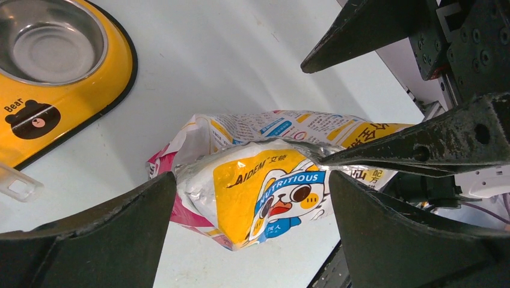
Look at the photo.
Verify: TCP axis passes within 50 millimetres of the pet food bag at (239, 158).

yep

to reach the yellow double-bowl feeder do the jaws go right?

nope

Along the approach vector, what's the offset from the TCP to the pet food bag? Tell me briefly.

Approx. 27 millimetres.

